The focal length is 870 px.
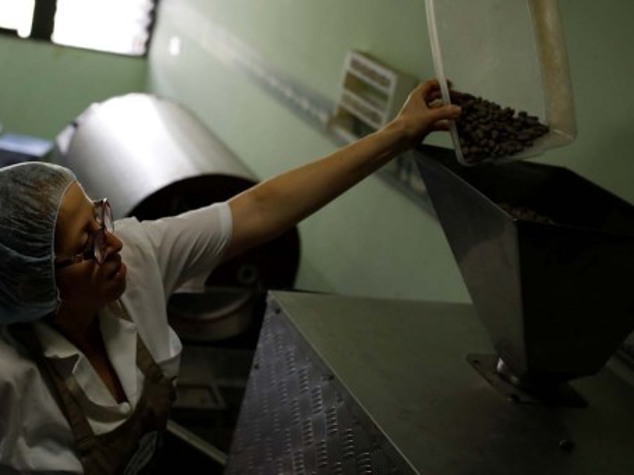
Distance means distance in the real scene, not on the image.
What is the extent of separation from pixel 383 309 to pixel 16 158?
12.2 ft

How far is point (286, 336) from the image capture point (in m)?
1.91

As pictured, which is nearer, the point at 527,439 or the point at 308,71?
the point at 527,439

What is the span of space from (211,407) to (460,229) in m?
1.19

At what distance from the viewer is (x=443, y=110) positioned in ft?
6.03

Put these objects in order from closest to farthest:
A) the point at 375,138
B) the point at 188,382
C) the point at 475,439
1. the point at 475,439
2. the point at 375,138
3. the point at 188,382

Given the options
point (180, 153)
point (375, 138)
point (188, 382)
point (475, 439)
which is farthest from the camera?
point (180, 153)

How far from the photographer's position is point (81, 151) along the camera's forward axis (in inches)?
150

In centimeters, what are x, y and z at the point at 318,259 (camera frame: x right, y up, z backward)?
(0, -9, -342)

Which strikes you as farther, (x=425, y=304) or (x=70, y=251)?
(x=425, y=304)

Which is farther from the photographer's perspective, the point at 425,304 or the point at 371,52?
the point at 371,52

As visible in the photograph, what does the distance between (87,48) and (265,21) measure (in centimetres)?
243

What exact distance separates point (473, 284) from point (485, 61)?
503 mm

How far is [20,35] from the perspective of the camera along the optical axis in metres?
5.88

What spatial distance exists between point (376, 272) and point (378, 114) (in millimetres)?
537

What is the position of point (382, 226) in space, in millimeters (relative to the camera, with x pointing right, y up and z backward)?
(222, 38, -2968)

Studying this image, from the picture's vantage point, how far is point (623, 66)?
207cm

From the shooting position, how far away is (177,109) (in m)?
3.97

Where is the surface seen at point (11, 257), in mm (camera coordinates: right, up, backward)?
(-574, -37, -1601)

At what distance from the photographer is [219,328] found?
3031mm

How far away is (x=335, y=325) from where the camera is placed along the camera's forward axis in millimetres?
1886

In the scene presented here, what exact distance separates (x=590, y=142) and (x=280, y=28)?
210cm

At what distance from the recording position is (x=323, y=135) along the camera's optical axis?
135 inches
